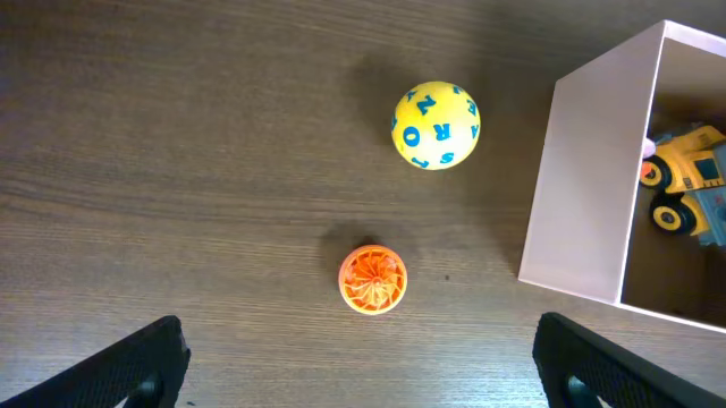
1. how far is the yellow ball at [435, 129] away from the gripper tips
Approx. 7.3 inches
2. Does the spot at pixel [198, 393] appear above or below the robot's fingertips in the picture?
Below
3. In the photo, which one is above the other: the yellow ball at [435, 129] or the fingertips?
The yellow ball at [435, 129]
